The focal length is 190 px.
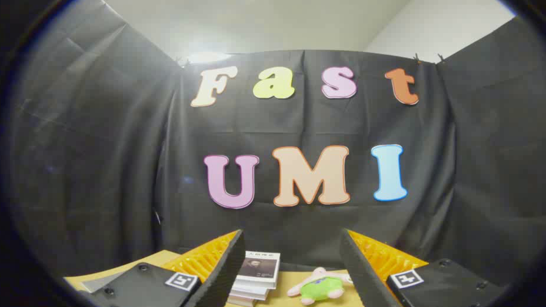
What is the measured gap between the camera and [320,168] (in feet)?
2.878

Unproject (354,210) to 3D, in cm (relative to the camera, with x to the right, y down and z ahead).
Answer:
(37.1, 30.6, 79.9)

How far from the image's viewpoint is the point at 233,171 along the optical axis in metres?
0.981

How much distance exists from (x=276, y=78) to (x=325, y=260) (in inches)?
45.20

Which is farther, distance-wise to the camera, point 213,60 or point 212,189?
point 213,60

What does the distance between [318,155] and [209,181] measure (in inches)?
23.16

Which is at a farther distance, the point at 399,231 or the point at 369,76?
the point at 369,76

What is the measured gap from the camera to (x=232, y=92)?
109.8 cm

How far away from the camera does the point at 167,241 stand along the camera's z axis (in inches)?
35.57

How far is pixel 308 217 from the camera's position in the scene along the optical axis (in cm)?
84.5

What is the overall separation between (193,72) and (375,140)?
130.6 centimetres

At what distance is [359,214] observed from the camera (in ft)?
2.584

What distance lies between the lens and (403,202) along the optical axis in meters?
0.736

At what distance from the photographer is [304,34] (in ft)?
7.488

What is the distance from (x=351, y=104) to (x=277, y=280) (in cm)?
101.4

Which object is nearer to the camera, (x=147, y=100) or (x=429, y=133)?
(x=429, y=133)

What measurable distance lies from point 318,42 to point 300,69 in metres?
2.005

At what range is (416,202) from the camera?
0.704 meters

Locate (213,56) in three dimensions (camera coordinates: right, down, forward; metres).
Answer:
(-0.497, -0.879, 1.314)

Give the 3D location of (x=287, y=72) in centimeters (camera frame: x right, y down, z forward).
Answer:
(7.2, -54.9, 105.0)

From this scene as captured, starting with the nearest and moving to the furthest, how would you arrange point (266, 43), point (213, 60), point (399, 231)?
point (399, 231) < point (213, 60) < point (266, 43)

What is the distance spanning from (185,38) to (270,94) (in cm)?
230.4

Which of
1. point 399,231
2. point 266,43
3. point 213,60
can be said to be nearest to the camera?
point 399,231
